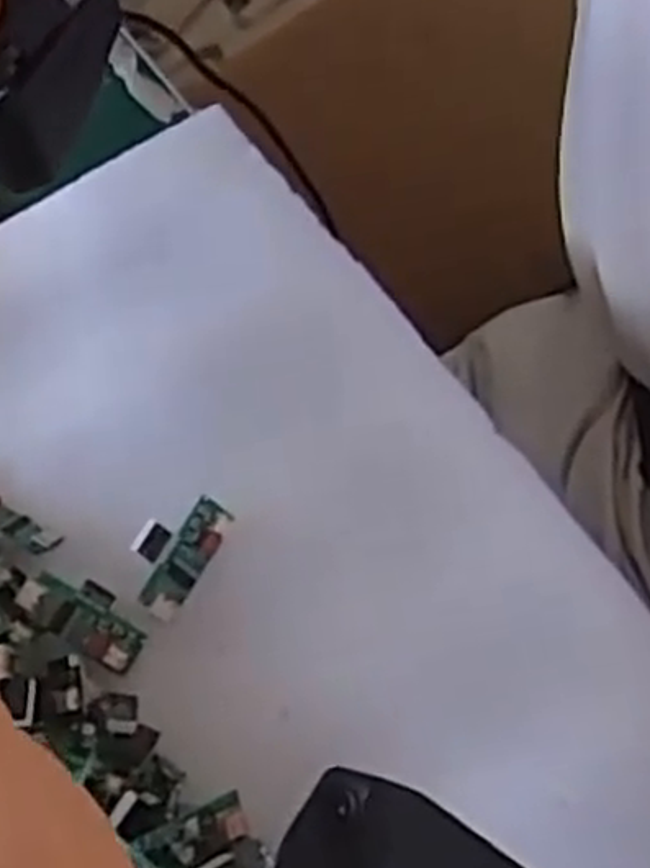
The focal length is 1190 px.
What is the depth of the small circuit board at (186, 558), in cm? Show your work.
Opposite edges: (219, 504), (150, 613)
Physical size: about 4.0 cm
Size in pixels = sqrt((219 - 150)^2 + (613 - 504)^2) = 129 px
Depth = focal length * physical size / size in pixels = 1190 * 4.0 / 129 = 36.9 cm
